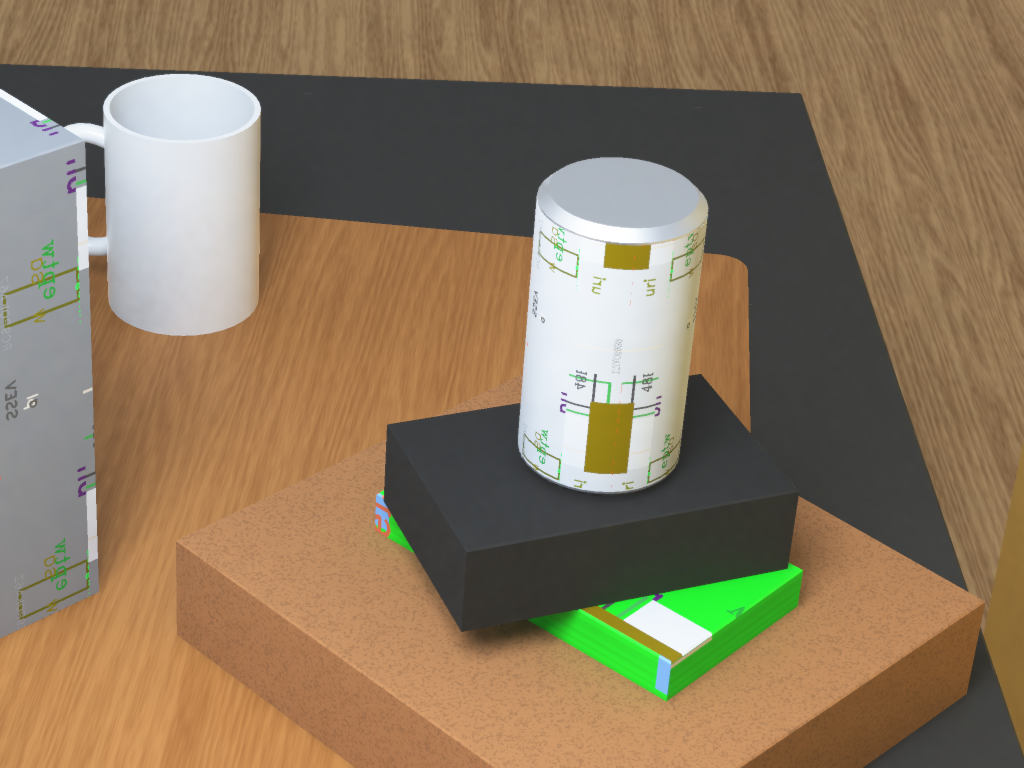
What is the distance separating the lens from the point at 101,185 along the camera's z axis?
4.689 feet

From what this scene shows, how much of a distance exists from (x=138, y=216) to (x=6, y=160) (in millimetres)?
296

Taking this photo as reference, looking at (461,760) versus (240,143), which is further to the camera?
(240,143)

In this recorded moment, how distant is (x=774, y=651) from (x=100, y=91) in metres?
0.691

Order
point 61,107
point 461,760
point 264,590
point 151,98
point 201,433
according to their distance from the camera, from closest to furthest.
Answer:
point 461,760 < point 264,590 < point 201,433 < point 151,98 < point 61,107

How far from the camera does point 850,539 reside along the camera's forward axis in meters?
1.088

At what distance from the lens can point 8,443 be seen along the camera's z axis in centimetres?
102.8

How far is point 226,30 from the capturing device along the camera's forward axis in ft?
10.149

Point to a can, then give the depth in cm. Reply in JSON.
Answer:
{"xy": [610, 324], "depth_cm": 95.0}

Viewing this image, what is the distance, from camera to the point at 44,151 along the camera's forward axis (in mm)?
976

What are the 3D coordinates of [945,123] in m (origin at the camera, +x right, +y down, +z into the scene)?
(0.521, -0.313, 2.999)

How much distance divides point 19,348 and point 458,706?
0.230 m

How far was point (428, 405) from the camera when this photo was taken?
1.253m

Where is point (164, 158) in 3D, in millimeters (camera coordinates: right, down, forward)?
(-173, -112, 1240)

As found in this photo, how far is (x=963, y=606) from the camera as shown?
3.451 ft

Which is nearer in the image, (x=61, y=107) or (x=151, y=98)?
(x=151, y=98)

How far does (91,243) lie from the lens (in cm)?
131.1

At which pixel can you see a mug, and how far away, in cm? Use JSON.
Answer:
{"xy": [180, 202], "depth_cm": 125.3}

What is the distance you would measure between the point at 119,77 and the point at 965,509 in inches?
41.36
